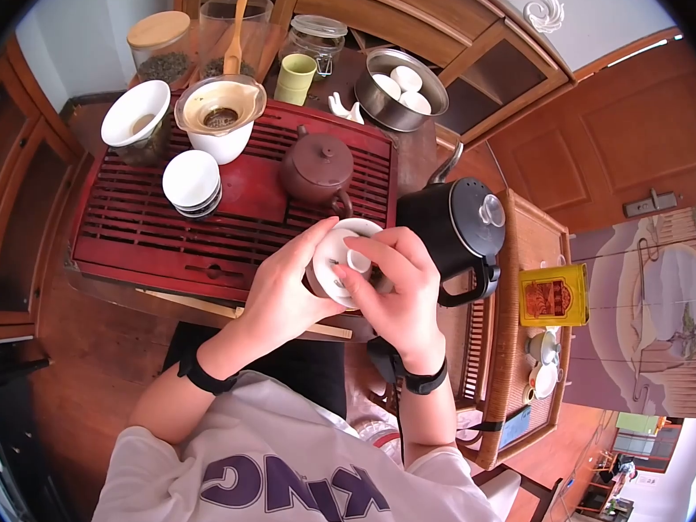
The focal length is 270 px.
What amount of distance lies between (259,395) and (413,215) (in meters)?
0.325

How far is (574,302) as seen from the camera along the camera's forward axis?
1.402ft

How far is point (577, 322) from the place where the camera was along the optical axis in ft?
1.381

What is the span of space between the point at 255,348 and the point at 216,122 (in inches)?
9.29

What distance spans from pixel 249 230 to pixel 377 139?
0.752 ft

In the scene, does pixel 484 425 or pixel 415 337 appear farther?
pixel 484 425

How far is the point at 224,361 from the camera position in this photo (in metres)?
0.238

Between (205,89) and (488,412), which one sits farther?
(488,412)

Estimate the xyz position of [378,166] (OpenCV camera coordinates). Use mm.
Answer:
(43, -135, 372)

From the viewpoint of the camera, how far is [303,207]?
1.058ft

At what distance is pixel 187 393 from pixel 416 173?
0.476 metres

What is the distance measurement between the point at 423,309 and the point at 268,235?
18.9 cm

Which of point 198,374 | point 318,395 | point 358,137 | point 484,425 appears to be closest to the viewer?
point 198,374

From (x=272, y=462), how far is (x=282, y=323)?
139 millimetres

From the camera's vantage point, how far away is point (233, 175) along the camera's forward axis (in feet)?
0.990

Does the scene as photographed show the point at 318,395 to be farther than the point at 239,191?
Yes

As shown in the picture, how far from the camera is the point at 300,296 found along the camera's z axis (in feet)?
0.816

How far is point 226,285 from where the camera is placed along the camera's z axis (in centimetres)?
27.6

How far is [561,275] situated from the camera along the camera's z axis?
1.507 ft

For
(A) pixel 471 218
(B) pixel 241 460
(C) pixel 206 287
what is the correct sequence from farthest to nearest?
(A) pixel 471 218, (C) pixel 206 287, (B) pixel 241 460

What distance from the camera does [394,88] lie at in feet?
1.307

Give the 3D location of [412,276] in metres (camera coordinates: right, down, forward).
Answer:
(0.052, 0.012, 0.219)

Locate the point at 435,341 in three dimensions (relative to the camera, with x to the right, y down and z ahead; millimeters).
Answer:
(91, 82, 263)
